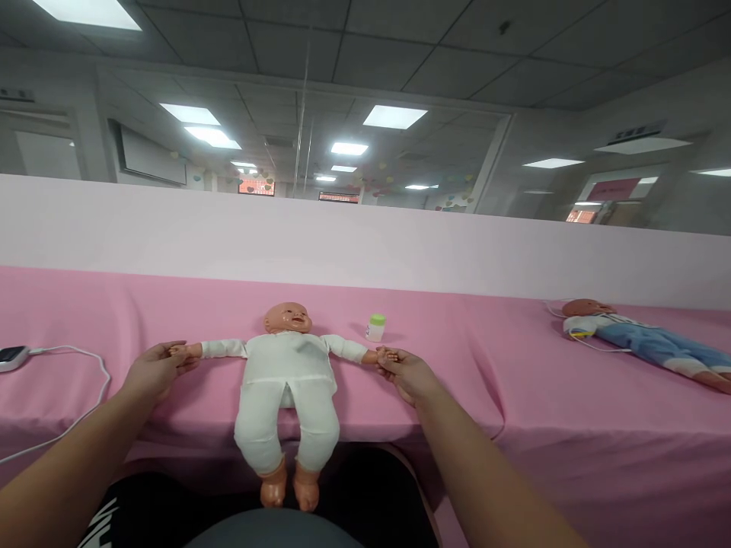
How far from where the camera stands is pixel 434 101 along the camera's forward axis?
2.187 metres

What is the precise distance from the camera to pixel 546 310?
130.2cm

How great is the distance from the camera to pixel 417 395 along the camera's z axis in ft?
1.419

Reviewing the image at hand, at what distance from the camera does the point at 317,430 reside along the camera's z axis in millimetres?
347

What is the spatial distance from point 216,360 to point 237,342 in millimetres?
61

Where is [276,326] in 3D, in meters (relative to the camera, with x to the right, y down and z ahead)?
(-0.207, 0.162, 0.536)

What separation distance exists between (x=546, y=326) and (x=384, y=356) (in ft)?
2.725

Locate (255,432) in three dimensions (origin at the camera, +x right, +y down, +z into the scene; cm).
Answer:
(-15.4, 29.9, 31.9)

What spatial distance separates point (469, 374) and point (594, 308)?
89.6 centimetres

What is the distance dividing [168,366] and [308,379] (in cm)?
23.9

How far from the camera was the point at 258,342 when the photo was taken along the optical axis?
0.498 metres

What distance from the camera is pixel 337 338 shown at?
55.1cm

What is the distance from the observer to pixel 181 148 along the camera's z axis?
326.4 centimetres

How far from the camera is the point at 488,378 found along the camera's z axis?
0.602 metres

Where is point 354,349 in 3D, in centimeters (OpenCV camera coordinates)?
(-2.8, 21.2, 52.1)

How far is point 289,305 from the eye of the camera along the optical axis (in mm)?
595
